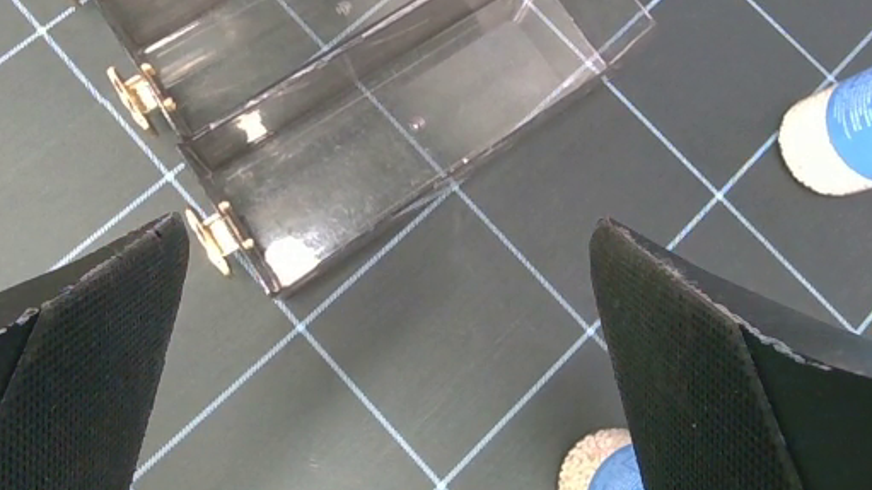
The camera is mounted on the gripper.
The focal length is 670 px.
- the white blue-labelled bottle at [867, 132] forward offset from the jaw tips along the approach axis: 13 centimetres.
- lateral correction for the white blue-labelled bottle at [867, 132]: Right.
